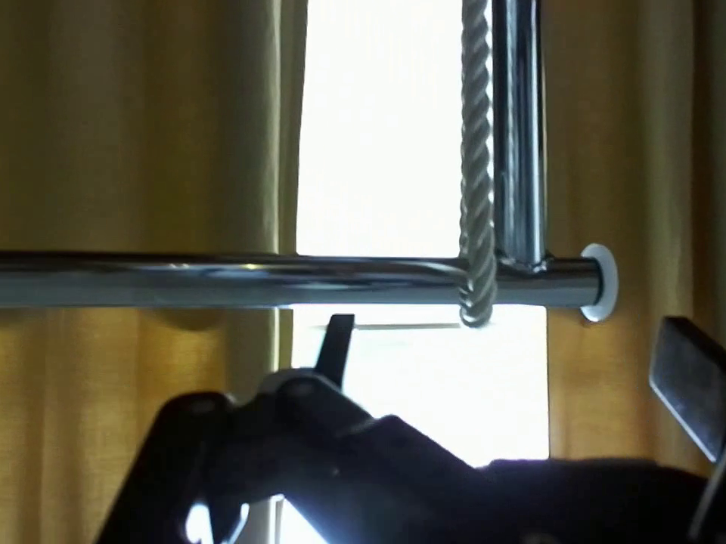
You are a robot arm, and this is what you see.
| nearer of the slim silver top rail near (215, 280) and the point at (682, 396) | the point at (682, 396) |
| the point at (490, 422) distance from viewpoint | 96.3 centimetres |
| the point at (724, 313) z distance from camera | 88.2 centimetres |
| the point at (347, 273) z distance from camera | 25.5 centimetres |
| the point at (186, 298) camera range | 25.1 centimetres |
| Euclidean the slim silver top rail near (215, 280)–the point at (347, 273) | 5.8 centimetres |
| the point at (690, 237) depth (from camera) | 88.9 centimetres |
